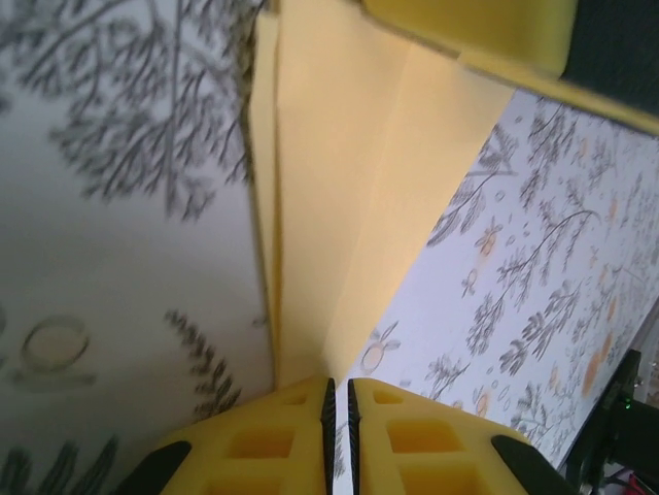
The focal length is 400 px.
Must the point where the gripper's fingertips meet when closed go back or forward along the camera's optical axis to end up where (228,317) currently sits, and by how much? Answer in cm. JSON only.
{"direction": "back", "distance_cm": 2.0}

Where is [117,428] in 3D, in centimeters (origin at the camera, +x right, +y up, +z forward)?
(-3.4, -2.9, 6.4)

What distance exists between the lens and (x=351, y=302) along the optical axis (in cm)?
9.6

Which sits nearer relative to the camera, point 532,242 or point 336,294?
point 336,294

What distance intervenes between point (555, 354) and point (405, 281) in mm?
171

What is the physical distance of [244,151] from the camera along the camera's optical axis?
0.07m

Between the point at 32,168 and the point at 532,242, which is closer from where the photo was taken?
the point at 32,168

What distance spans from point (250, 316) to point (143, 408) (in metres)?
0.02

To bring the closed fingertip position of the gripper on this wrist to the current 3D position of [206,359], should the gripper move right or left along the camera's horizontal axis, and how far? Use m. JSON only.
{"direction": "left", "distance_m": 0.025}

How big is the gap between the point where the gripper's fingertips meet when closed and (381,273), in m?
0.03

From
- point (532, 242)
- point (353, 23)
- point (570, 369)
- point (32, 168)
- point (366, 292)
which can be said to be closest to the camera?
point (32, 168)

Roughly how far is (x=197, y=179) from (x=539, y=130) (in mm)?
139

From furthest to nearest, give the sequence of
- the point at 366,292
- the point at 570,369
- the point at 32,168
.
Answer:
the point at 570,369, the point at 366,292, the point at 32,168

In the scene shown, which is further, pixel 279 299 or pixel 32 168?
pixel 279 299

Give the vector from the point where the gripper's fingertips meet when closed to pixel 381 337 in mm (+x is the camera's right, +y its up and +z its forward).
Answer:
(11, 10, 15)

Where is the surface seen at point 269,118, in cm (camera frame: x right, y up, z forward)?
(-1.1, 2.3, 7.1)

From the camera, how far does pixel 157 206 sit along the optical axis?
6.1 cm

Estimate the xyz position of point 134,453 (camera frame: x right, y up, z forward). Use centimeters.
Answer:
(-3.3, -3.4, 6.6)

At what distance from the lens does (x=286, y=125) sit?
74 millimetres

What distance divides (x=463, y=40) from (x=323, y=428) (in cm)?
6.8

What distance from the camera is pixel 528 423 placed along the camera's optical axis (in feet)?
0.73

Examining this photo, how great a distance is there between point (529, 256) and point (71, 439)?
0.17 metres

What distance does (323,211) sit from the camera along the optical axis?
85mm

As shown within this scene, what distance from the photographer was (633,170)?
28.1 centimetres

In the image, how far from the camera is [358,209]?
0.300 feet

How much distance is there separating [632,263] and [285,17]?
1.289 ft

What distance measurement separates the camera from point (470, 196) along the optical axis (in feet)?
0.42
